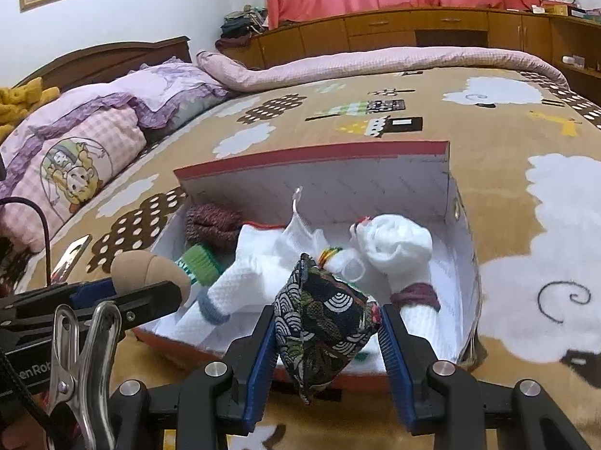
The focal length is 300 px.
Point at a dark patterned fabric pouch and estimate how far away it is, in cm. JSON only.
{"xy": [325, 320], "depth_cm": 9.5}
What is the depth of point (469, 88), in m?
0.658
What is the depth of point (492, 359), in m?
0.170
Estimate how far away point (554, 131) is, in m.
0.399
